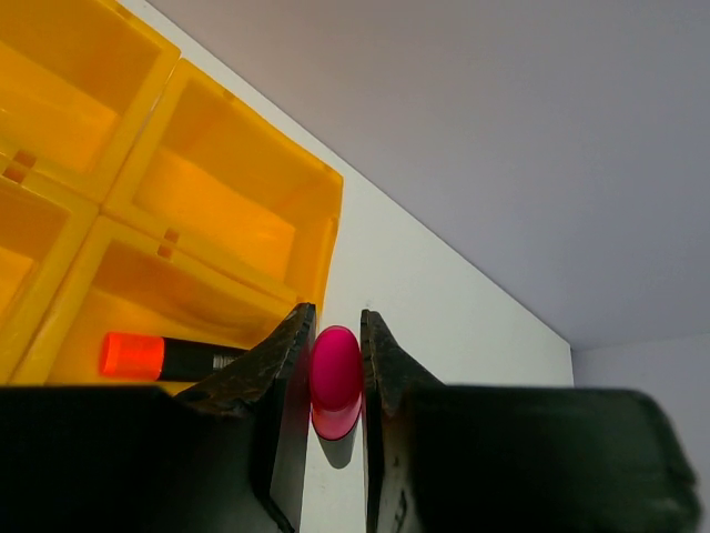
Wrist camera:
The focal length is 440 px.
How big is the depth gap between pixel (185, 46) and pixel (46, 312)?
18.3 cm
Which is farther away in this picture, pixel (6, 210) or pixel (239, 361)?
Pixel (6, 210)
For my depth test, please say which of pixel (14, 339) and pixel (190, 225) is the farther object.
Pixel (190, 225)
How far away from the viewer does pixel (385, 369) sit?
9.2 cm
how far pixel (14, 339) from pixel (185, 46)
28.9 cm
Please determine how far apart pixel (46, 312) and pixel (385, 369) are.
16.3 cm
